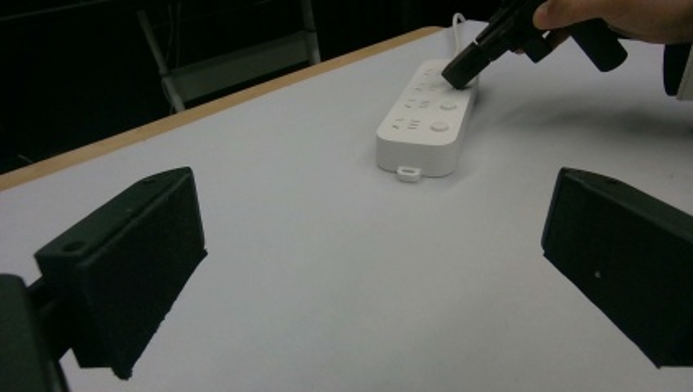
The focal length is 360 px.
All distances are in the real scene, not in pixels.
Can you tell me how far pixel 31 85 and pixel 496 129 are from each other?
180.2 cm

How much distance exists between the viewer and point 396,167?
307 millimetres

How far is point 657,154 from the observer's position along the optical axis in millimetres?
291

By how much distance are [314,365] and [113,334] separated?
13.9 cm

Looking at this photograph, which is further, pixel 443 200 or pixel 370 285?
pixel 443 200

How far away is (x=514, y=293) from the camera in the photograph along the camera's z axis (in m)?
0.203

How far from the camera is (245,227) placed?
0.906 feet

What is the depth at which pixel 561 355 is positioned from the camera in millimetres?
173

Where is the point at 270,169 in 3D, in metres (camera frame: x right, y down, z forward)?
(-0.073, -0.026, 0.340)

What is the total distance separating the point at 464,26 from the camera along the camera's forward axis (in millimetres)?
659

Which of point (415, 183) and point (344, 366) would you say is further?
point (415, 183)

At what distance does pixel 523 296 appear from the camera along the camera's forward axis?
201 millimetres

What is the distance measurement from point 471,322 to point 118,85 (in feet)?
5.828

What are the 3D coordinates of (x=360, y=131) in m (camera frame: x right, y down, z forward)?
(0.015, -0.070, 0.382)

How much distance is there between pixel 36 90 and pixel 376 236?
1.787 meters

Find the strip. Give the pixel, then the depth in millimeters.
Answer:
(429, 115), 323 millimeters

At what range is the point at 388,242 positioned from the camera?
9.71 inches

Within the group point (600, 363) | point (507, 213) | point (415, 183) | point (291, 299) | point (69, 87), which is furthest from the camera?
point (69, 87)
